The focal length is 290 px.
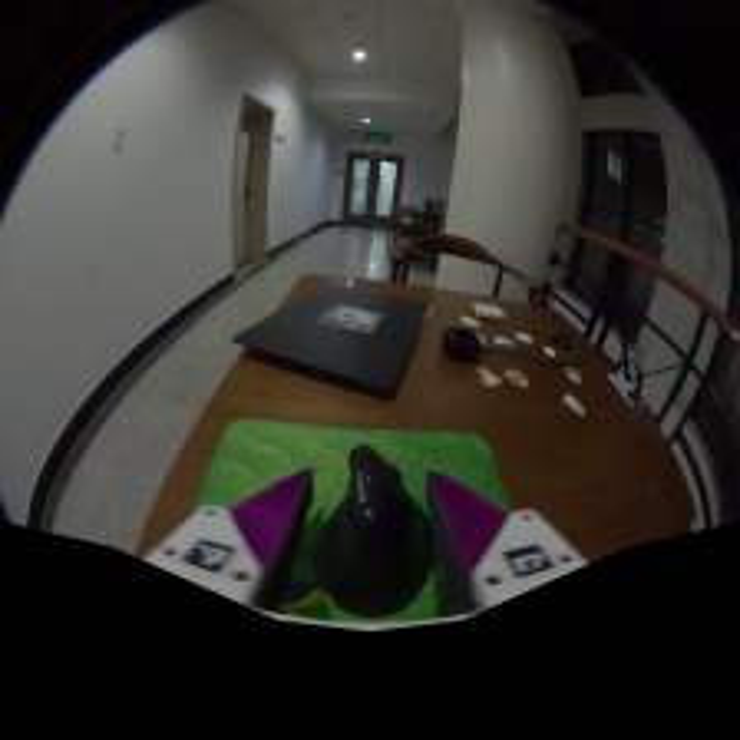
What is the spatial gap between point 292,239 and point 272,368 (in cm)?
468.7

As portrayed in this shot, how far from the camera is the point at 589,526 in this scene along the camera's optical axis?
0.595ft

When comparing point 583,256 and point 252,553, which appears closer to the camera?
point 252,553

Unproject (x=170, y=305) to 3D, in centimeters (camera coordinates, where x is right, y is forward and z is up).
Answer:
(-145.0, 168.4, 45.8)

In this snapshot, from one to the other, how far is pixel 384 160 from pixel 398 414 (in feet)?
22.967

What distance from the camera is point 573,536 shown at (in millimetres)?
177

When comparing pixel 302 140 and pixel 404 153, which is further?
pixel 404 153

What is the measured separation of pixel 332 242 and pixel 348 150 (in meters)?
2.892

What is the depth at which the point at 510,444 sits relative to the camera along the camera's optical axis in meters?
0.277

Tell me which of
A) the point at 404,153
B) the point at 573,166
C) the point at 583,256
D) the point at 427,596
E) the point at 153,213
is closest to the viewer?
the point at 427,596

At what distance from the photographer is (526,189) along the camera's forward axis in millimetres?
1123

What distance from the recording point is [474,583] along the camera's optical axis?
2.73 inches

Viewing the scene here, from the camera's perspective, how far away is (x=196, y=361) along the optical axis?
4.891 ft

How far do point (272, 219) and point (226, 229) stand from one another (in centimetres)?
141.3

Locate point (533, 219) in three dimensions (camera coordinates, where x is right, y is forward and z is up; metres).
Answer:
(0.860, 1.194, 0.787)

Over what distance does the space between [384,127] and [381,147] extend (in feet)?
1.858

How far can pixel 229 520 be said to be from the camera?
101mm

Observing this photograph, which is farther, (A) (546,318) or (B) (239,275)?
(B) (239,275)

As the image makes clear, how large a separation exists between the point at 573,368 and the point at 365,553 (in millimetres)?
493

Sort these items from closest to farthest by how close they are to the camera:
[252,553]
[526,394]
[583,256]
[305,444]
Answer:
[252,553]
[305,444]
[526,394]
[583,256]

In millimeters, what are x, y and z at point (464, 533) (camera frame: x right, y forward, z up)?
(39, 102, -68)

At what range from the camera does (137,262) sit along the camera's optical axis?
1.216 metres

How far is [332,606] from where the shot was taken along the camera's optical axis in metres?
0.136
